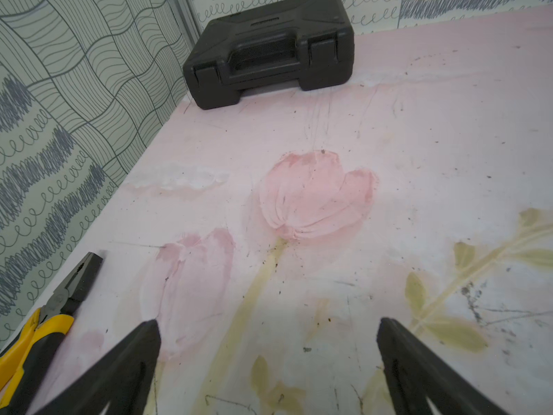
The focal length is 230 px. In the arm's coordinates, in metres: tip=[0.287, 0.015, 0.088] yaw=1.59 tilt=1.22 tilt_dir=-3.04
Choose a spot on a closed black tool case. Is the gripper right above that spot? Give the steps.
Closed black tool case: at (270, 54)
Spot straight below the gripper: (294, 367)
Gap right in the image ≈ 0.003 m
Gap up in the image ≈ 0.340 m
Image right, in the arm's axes = (cos(yaw), sin(yaw)) = (cos(1.59), sin(1.59)) = (-0.019, 1.000)
Image up, in the arm's axes = (-sin(yaw), cos(yaw)) = (-1.000, -0.019)
Move = gap right × image right + gap up × image up = 0.003 × (-0.019, 1.000) + 0.340 × (-1.000, -0.019) = (-0.340, -0.003) m
Goal = tip + move = (0.287, 0.015) + (-0.340, -0.003) = (-0.053, 0.012) m
Length of the move = √((-0.340)² + (-0.003)²) = 0.340 m
Lined up (within 0.02 m)? 0.340 ≥ 0.02, so no
